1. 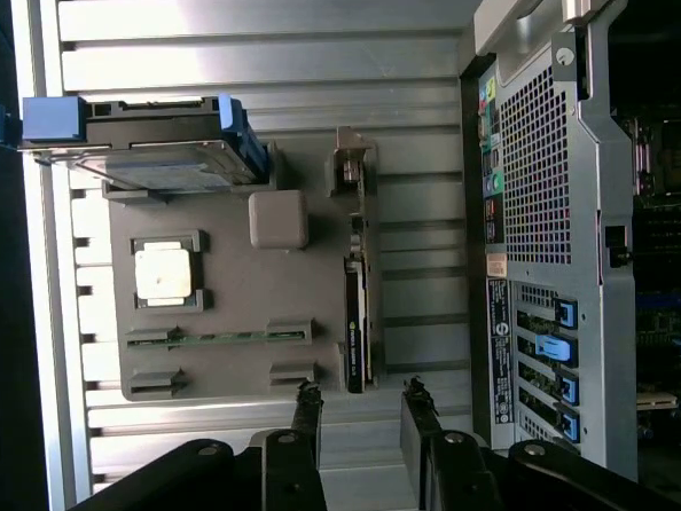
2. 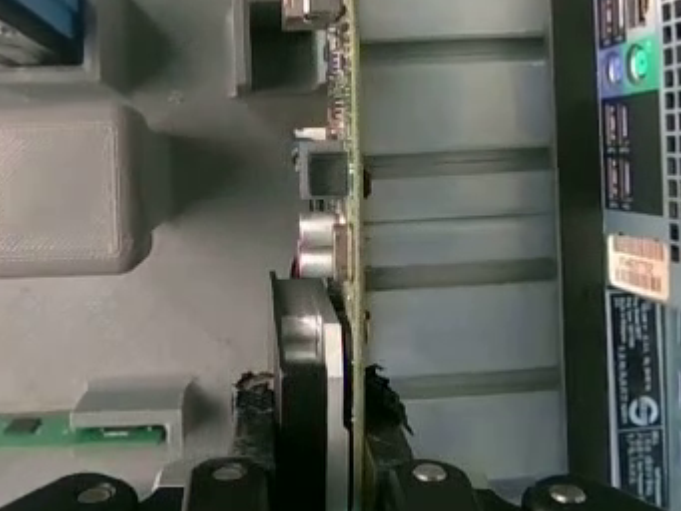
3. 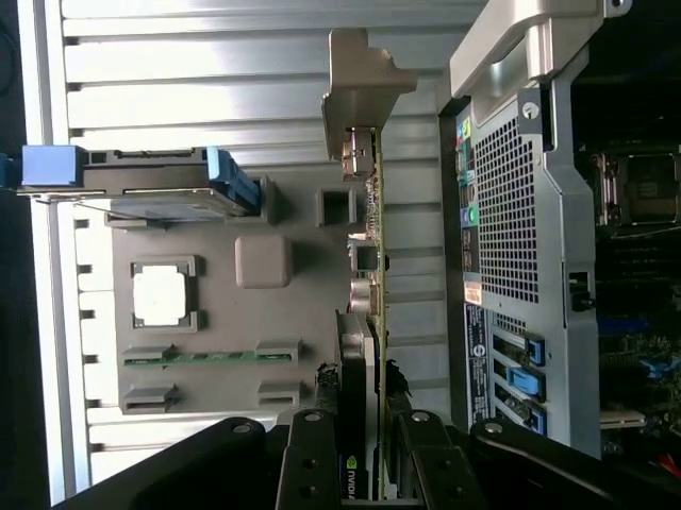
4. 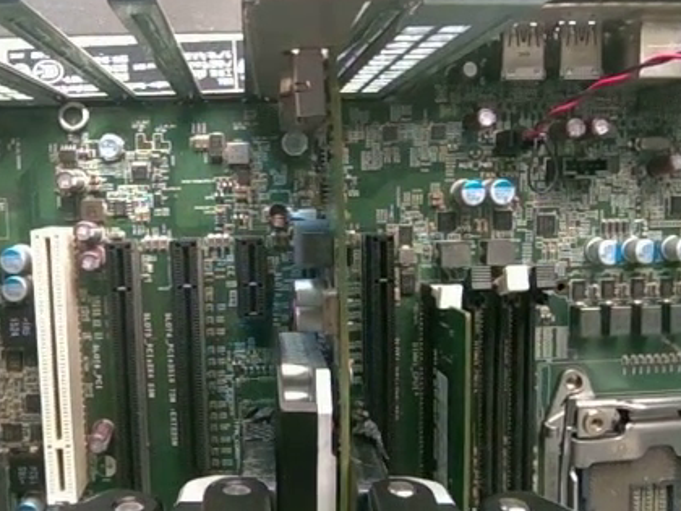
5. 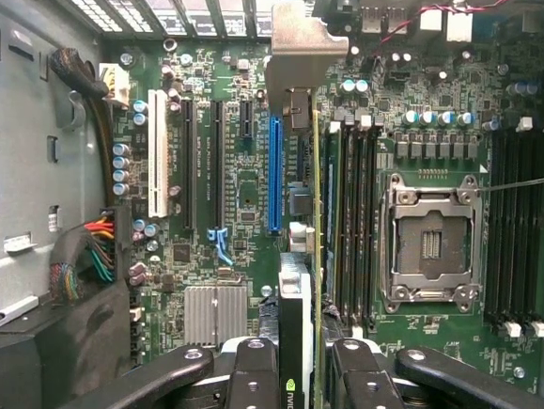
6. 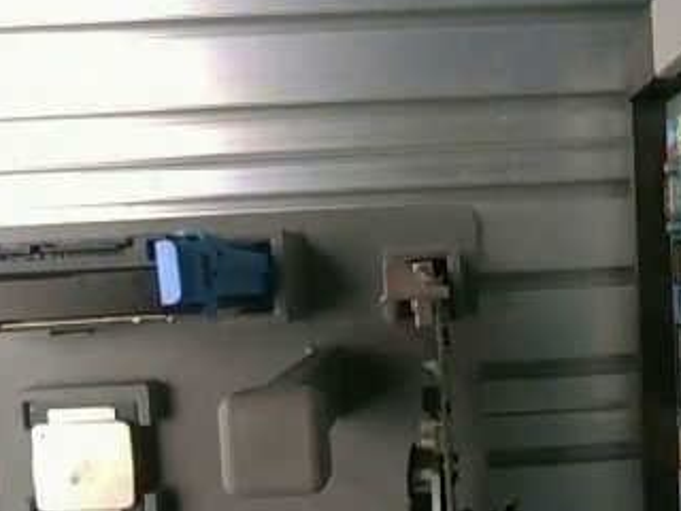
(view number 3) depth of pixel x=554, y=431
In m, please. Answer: 0.222
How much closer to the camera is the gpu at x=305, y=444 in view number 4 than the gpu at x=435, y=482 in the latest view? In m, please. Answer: 0.169
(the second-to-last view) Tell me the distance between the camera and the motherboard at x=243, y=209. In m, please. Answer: 0.267
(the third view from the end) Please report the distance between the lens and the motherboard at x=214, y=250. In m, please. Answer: 0.204
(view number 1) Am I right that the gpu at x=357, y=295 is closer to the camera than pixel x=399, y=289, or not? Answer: yep
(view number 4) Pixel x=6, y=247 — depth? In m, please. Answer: 0.193
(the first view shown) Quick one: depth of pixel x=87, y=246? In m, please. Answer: 0.370
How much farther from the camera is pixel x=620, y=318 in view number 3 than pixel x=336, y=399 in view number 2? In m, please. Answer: 0.225
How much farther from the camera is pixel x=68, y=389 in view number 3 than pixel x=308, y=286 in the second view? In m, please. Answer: 0.216
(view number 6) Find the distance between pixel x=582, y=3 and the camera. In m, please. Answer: 0.368
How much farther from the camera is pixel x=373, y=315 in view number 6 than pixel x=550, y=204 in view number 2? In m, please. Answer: 0.087
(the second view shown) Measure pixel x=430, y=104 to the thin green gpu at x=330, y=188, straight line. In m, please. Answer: 0.143
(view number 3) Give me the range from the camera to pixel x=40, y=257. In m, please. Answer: 0.363
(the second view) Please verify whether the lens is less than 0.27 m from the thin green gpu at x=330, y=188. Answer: yep
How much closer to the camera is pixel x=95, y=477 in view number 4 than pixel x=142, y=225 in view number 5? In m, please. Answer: 0.055
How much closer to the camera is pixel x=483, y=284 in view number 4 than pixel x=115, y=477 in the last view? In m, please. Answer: 0.165
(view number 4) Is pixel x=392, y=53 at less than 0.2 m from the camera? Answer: yep
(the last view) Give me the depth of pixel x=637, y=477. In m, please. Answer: 0.362
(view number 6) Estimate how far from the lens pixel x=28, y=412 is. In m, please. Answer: 0.373
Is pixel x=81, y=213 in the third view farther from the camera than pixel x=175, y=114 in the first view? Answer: yep
